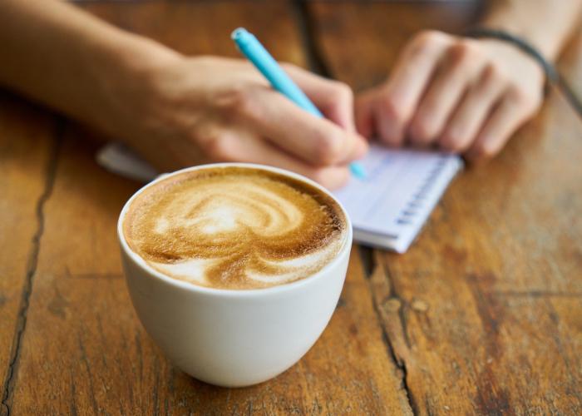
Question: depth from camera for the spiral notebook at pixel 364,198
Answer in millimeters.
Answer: ~575 millimeters.

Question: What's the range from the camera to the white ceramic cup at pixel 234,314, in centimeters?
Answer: ~39.5 centimeters.

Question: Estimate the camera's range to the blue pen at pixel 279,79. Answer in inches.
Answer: ~21.3 inches.

